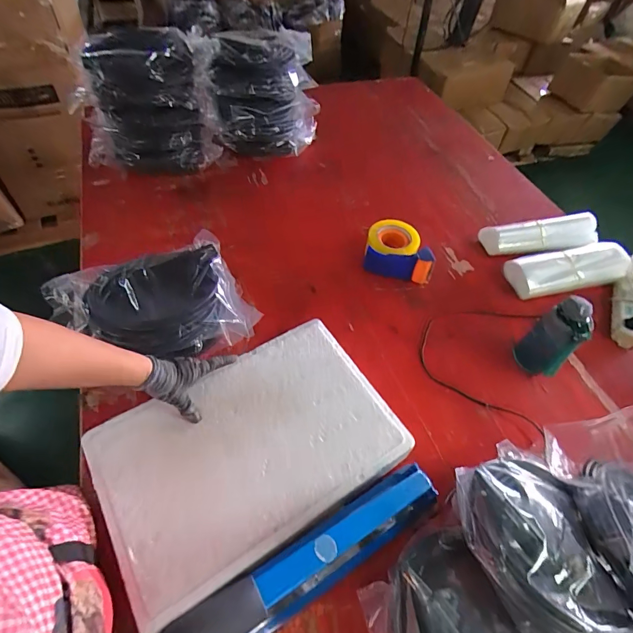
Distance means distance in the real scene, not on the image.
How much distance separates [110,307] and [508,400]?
709 millimetres

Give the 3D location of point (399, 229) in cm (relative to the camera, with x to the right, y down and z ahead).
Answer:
(17.9, -18.9, 82.7)

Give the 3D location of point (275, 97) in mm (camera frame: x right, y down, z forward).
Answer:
(-97, -523, 912)

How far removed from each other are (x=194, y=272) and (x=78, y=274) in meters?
0.21

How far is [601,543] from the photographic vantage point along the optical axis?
45.2 cm

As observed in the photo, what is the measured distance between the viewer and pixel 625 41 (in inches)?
77.66

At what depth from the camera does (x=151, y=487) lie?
1.721 ft

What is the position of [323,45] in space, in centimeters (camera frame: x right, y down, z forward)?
(3.0, -125.6, 177.3)

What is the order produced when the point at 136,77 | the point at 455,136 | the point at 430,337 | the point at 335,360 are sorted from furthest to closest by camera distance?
the point at 455,136 > the point at 136,77 > the point at 430,337 > the point at 335,360

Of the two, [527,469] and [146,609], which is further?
[527,469]

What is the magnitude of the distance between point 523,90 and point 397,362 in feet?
5.67

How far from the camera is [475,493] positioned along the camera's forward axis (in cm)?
46.5

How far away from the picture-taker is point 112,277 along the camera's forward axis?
67.2cm

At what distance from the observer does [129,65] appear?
866 millimetres

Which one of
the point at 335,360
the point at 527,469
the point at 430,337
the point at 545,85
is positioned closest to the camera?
the point at 527,469

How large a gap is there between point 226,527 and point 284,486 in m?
0.09

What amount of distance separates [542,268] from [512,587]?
2.022ft

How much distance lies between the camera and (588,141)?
193.6cm

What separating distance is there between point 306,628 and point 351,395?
0.31 metres

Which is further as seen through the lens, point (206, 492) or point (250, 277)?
point (250, 277)

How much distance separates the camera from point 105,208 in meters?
0.95

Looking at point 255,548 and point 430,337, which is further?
point 430,337

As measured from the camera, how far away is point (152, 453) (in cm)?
55.0
